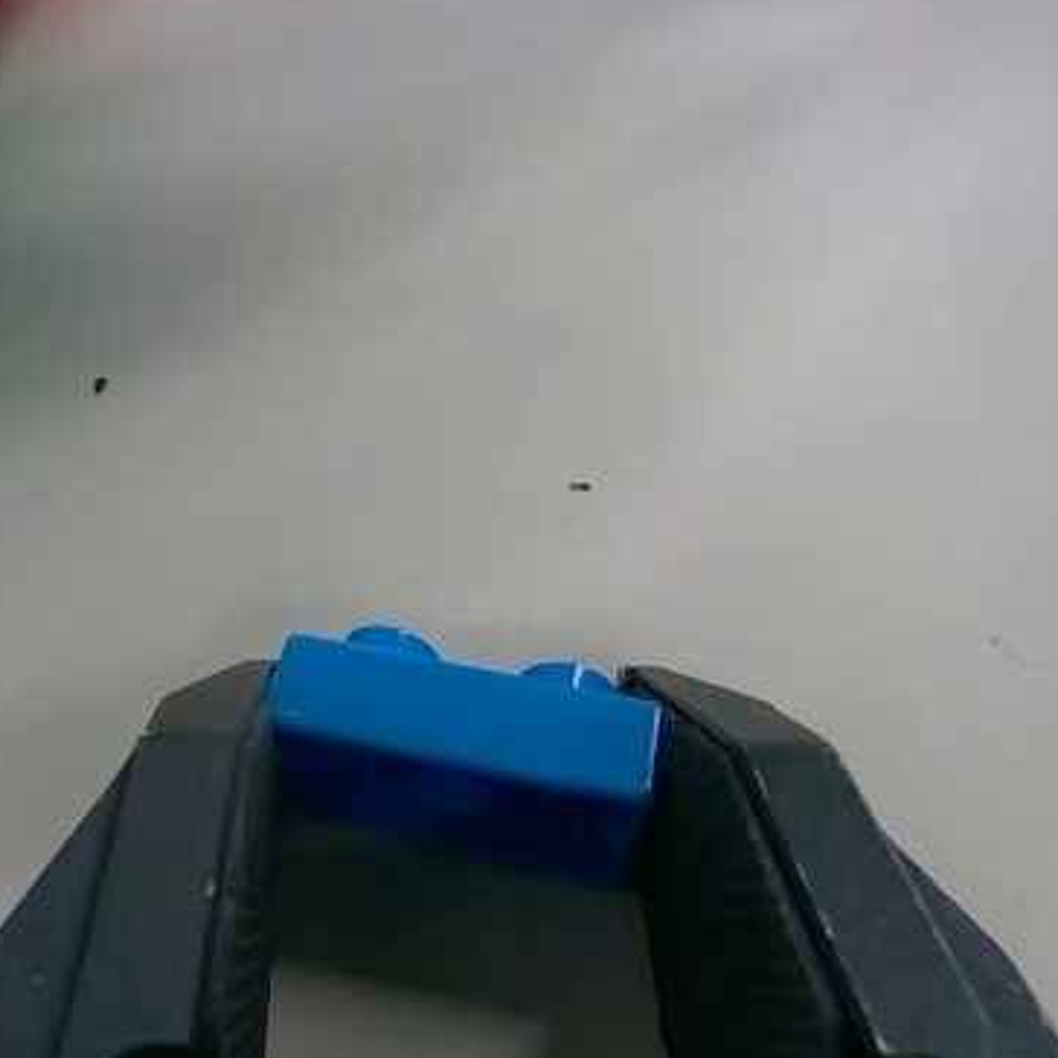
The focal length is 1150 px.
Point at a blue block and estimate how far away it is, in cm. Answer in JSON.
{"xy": [405, 745], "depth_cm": 9.3}
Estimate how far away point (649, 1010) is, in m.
0.090
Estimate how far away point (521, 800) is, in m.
0.093
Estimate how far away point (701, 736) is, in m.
0.085
